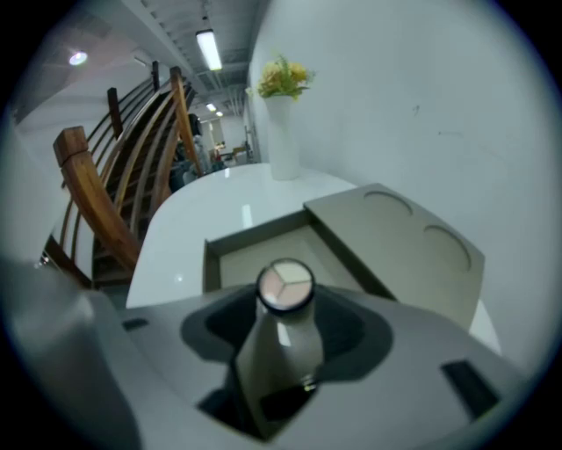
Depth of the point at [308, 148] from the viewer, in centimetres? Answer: 61.3 centimeters.
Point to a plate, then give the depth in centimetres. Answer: I don't see a plate.
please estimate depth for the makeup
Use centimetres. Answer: 10.5 centimeters.
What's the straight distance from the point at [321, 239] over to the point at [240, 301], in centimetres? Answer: 14.1 centimeters.
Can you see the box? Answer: Yes.
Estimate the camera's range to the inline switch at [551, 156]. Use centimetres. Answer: I don't see an inline switch.
